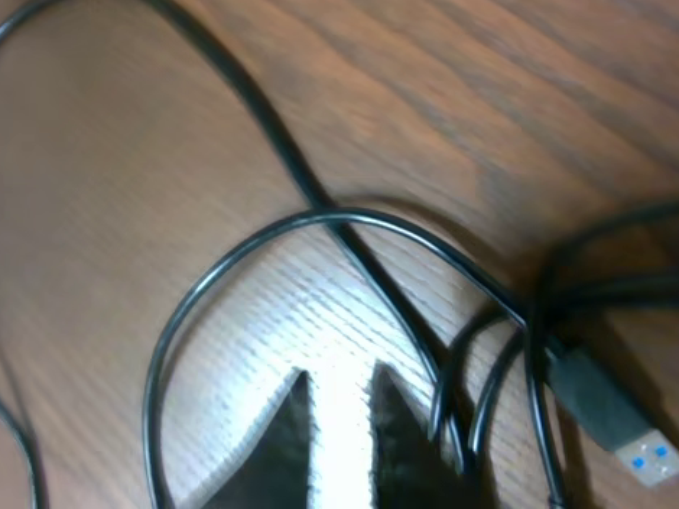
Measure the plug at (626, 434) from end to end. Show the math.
True size: about 3.9 cm
Endpoints: (557, 359), (667, 478)
Size in the image = sqrt((667 - 557)^2 + (478 - 359)^2) = 162 px
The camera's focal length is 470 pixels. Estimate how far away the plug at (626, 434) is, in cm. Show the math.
Distance = focal length * true size / size in the image = 470 * 3.9 / 162 = 11.3 cm
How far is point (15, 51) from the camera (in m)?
0.206
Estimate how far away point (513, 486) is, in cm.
13.3
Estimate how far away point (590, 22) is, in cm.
12.1
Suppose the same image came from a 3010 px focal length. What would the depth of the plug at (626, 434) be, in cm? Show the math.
Distance = focal length * true size / size in the image = 3010 * 3.9 / 162 = 72.5 cm
